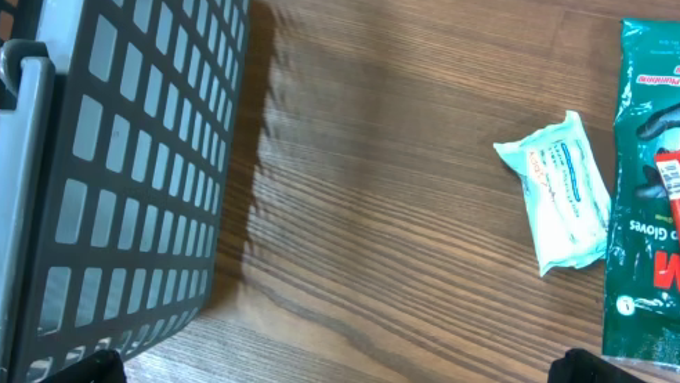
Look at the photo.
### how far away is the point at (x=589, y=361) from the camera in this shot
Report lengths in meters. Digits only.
0.084

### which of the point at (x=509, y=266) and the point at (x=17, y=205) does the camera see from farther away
point at (x=509, y=266)

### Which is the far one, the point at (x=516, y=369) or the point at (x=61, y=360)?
point at (x=516, y=369)

